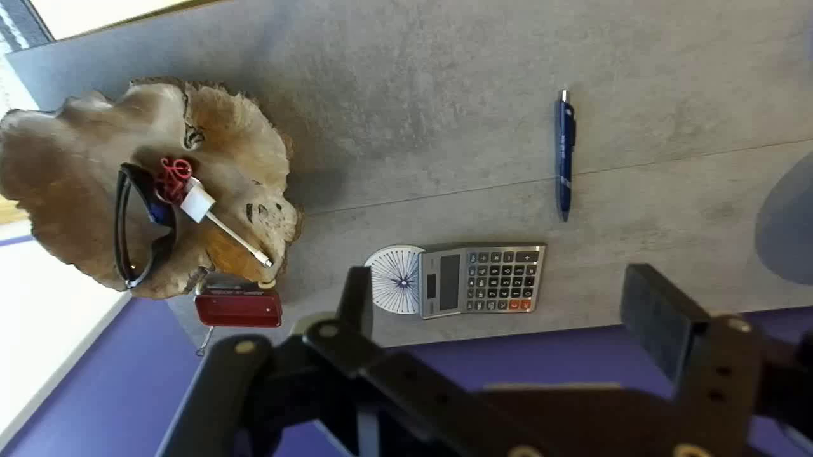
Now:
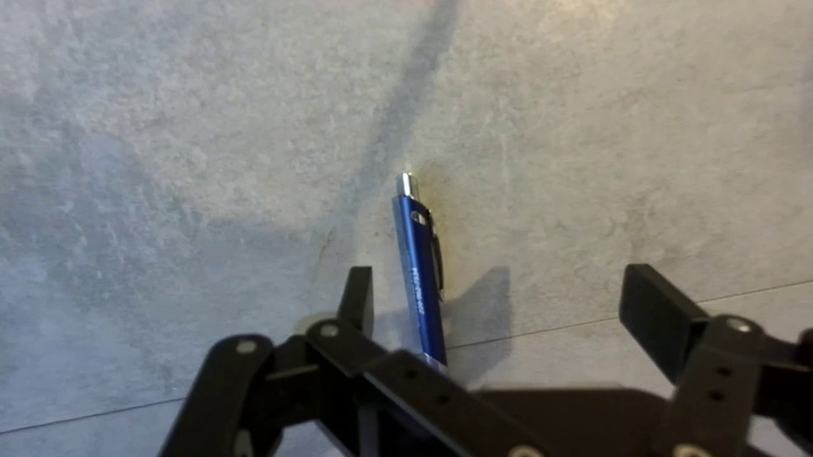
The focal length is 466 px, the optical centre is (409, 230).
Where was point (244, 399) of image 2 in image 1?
on the gripper
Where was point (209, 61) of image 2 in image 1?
[478, 37]
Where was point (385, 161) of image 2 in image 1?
[554, 83]
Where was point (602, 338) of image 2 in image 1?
[652, 172]
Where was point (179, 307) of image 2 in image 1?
[447, 152]
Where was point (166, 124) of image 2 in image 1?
[454, 67]
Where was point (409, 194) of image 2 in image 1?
[564, 100]
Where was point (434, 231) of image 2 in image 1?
[574, 117]
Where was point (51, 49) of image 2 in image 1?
[408, 33]
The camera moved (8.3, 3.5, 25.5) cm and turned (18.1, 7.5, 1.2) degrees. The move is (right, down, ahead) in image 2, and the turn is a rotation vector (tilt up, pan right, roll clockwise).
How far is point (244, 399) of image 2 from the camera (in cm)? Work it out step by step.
Match in image 1: it moves with the camera, so can't triangulate
Estimated depth: about 9.1 cm
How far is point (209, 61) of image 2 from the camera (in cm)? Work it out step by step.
Match in image 1: (478, 37)
Lens distortion: small
Corrected for the turn = (478, 37) rotated by (-18.1, -7.5, -1.2) degrees = (411, 195)
Parallax in x = 411 - 209 = 202 px
Pixels from centre = 411 - 409 = 2 px
Depth = (focal length * move right - pixels from centre * move ahead) / parallax = (466 * 8.3 - 2 * 25.5) / 202 = (3867.8 - 51) / 202 = 3816.8 / 202 = 18.9 cm
